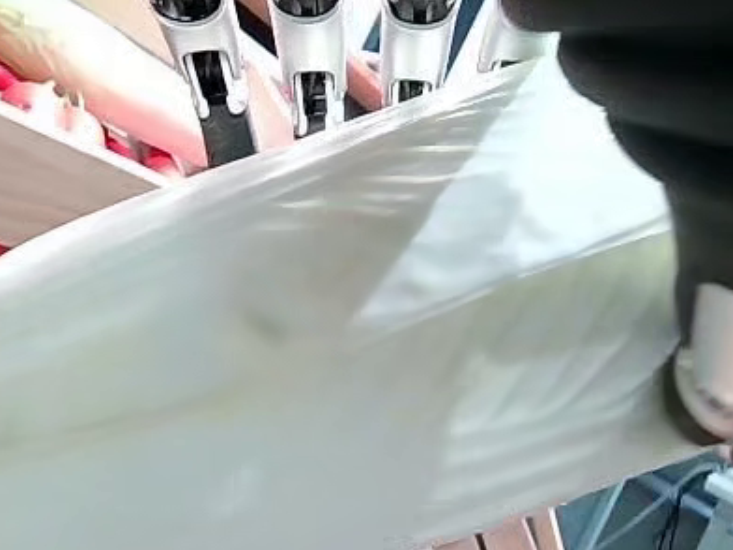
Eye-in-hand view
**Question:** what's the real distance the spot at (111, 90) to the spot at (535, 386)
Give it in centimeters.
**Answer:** 51.5cm

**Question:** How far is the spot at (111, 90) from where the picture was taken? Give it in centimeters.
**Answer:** 51.5cm

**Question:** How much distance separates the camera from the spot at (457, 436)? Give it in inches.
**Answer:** 4.2in

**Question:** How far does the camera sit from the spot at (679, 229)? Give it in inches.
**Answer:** 3.0in

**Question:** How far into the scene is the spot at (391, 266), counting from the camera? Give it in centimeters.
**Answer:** 10.2cm

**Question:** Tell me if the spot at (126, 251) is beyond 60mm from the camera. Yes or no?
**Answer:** yes

